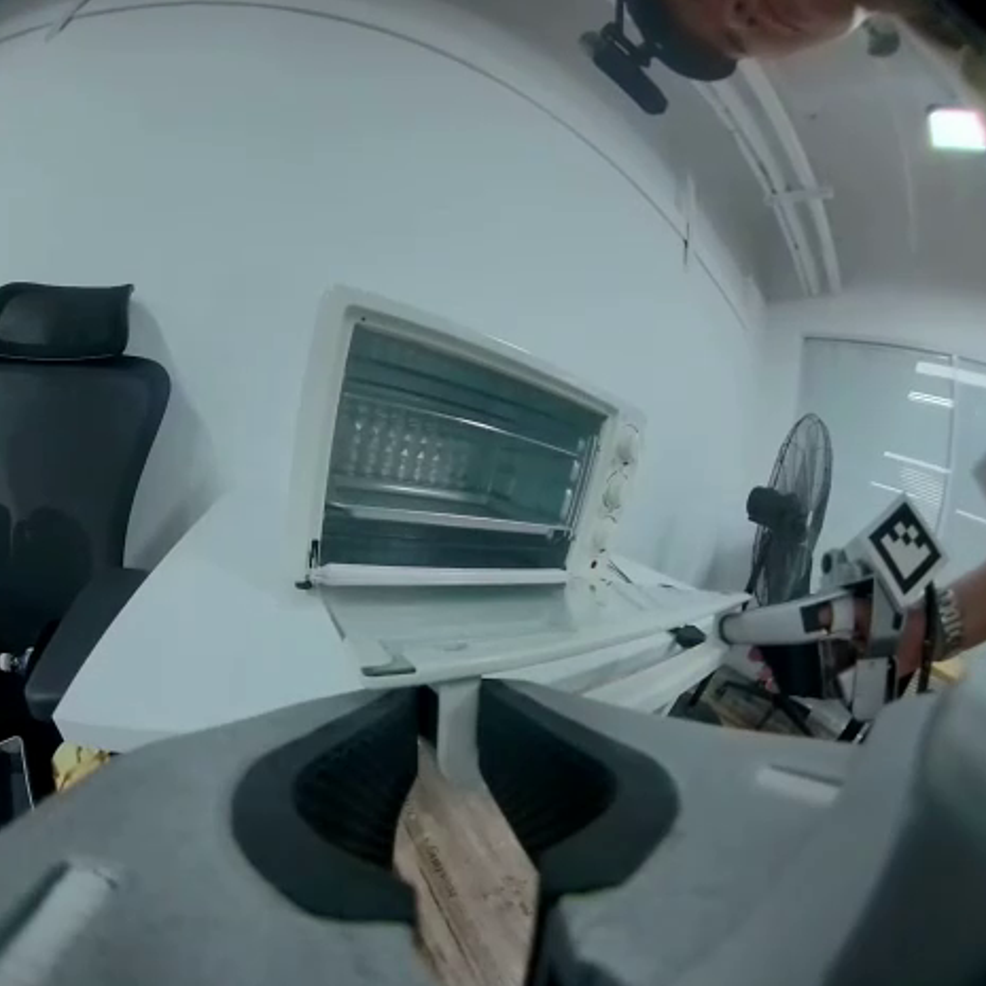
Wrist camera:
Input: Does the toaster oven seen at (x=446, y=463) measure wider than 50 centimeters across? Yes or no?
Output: no
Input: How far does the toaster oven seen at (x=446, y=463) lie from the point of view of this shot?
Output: Maybe 55.1 centimeters.
